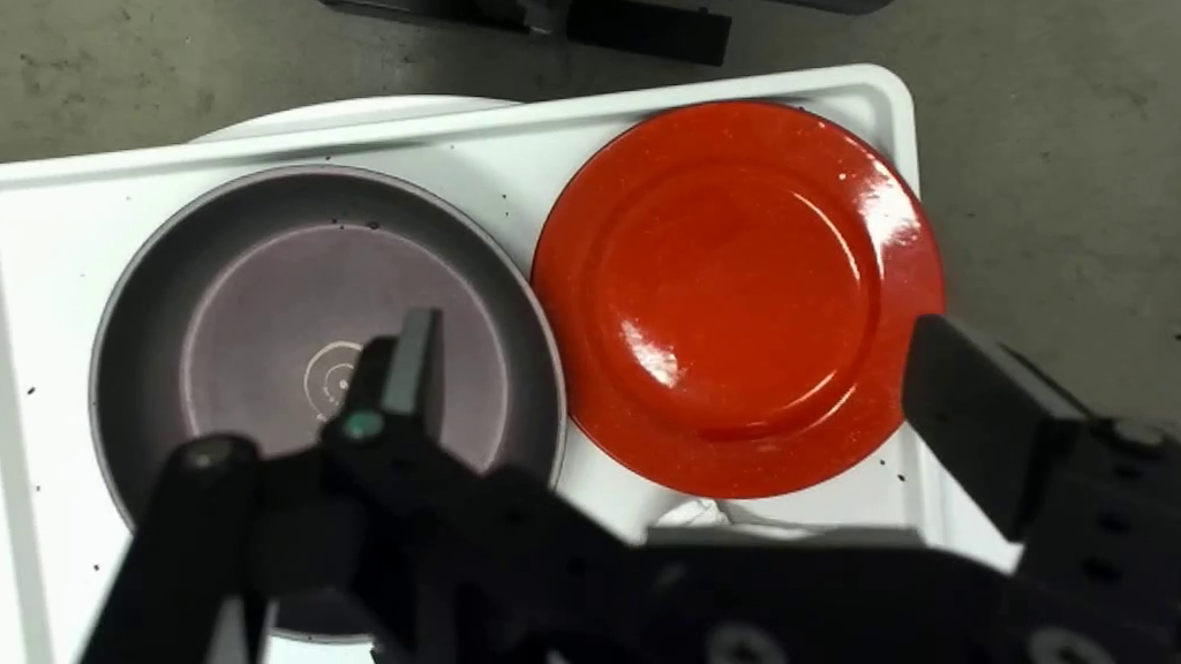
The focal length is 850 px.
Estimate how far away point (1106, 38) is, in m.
1.19
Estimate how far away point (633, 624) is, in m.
0.07
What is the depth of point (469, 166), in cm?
56.7
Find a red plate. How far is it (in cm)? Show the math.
Pixel: (730, 289)
Edge pixels: (687, 106), (801, 489)
Size in pixels = √((801 − 687)² + (489 − 106)²) = 400 px
Real size ≈ 25.3 cm
Depth = focal length × real size / size in pixels = 850 × 25.3 / 400 = 53.8 cm
